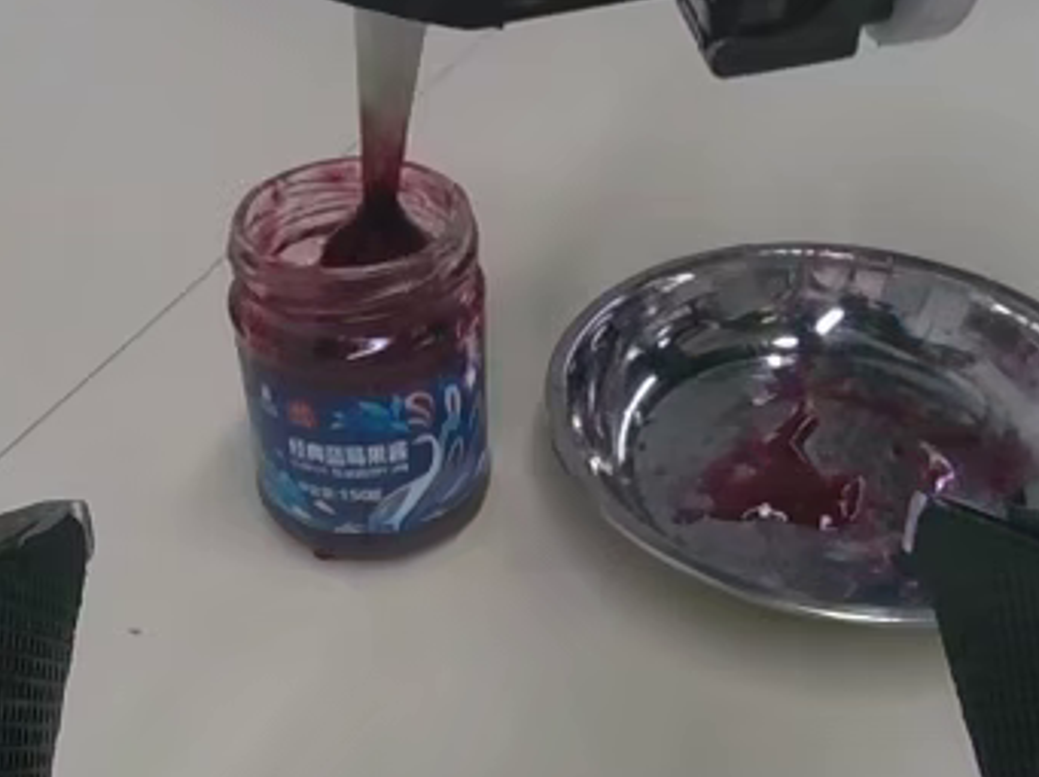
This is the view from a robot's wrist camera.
**Question:** To drag the jam toward the middle of the image, which side of it do you hold, right or left? Answer in JSON.
**Answer:** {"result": "right"}

**Question:** Would the left arm have the shorter reach to the jam, if arms stood at the photo's left and right edges? Answer in JSON.
**Answer:** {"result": "yes"}

